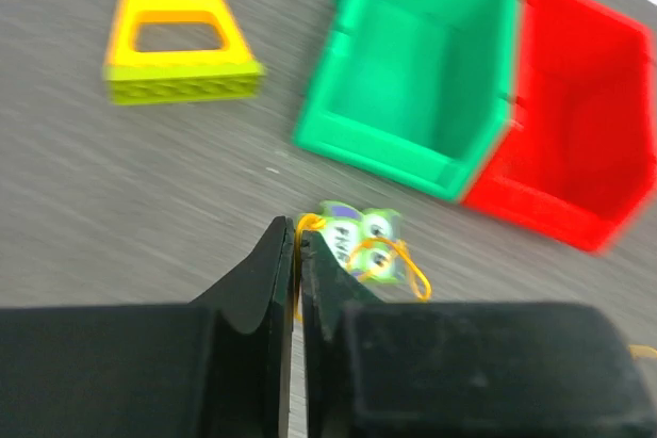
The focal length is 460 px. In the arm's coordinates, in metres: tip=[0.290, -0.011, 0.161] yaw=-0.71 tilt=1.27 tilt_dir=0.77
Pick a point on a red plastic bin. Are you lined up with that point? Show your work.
Red plastic bin: pixel (568, 179)
Spot straight below the gripper: (232, 301)
Error right in the picture ~ 0.268 m
Error up in the picture ~ 0.107 m
Picture right, in the arm's axes = (cos(yaw), sin(yaw)) = (cos(-0.71), sin(-0.71)) = (0.758, -0.652)
Picture up, in the arm's axes = (-sin(yaw), cos(yaw)) = (0.652, 0.758)
Move = error right * picture right + error up * picture up = 0.268 * (0.758, -0.652) + 0.107 * (0.652, 0.758) = (0.273, -0.094) m
New position = tip + move = (0.290, -0.011) + (0.273, -0.094) = (0.563, -0.105) m
Length of the move = sqrt(0.273**2 + (-0.094)**2) = 0.289 m
Lined up (within 0.02 m)? 0.289 >= 0.02, so no
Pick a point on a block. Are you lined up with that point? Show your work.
Block: pixel (204, 75)
Spot straight below the gripper: (232, 301)
Error right in the picture ~ -0.032 m
Error up in the picture ~ 0.136 m
Picture right, in the arm's axes = (cos(yaw), sin(yaw)) = (cos(-0.71), sin(-0.71)) = (0.758, -0.652)
Picture up, in the arm's axes = (-sin(yaw), cos(yaw)) = (0.652, 0.758)
Move = error right * picture right + error up * picture up = -0.032 * (0.758, -0.652) + 0.136 * (0.652, 0.758) = (0.064, 0.124) m
New position = tip + move = (0.290, -0.011) + (0.064, 0.124) = (0.354, 0.113) m
Length of the move = sqrt(0.064**2 + 0.124**2) = 0.140 m
Lined up (within 0.02 m)? 0.140 >= 0.02, so no
